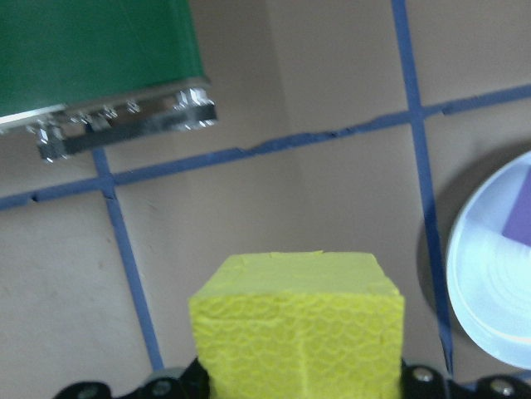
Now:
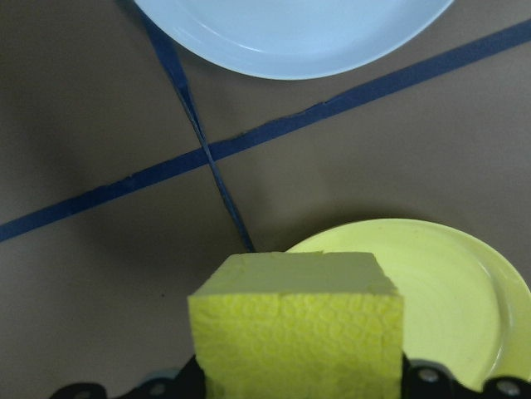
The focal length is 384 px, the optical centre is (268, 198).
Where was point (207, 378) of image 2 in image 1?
on the gripper
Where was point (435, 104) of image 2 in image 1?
out of view
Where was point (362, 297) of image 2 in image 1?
moved
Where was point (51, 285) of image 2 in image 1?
out of view
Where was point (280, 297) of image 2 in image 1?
moved
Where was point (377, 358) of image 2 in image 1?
moved
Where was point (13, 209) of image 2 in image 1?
hidden
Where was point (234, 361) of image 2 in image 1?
moved
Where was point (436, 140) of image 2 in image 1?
out of view
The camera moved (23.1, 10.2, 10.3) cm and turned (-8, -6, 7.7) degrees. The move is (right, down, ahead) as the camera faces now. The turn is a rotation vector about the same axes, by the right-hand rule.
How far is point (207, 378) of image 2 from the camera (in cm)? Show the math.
In image 1: it moves with the camera, so can't triangulate
Depth ≈ 11.7 cm
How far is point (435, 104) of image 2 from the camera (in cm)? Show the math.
In image 1: out of view, so can't triangulate
Depth ≈ 21.1 cm
